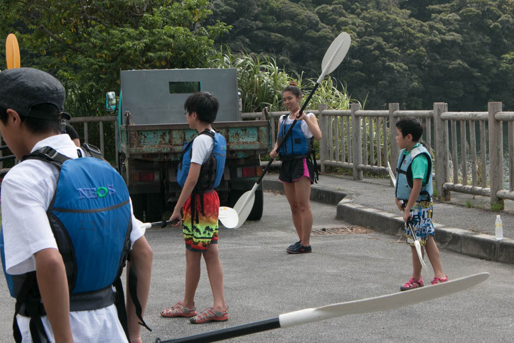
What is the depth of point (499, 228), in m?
11.587
